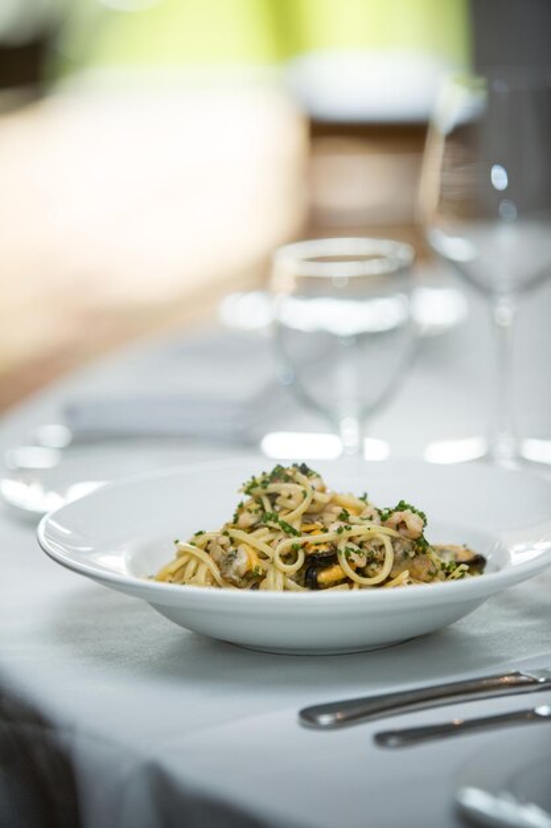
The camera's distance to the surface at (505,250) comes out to 4.1 ft.
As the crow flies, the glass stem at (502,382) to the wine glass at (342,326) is 0.4 ft.
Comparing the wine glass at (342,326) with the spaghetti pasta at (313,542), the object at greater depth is the wine glass.
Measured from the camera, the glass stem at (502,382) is 4.2 ft away.
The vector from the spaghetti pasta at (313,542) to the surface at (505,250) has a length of 1.2 ft.
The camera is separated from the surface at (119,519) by 3.4 ft.
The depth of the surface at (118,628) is 3.2 ft.
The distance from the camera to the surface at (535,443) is 4.3 ft.
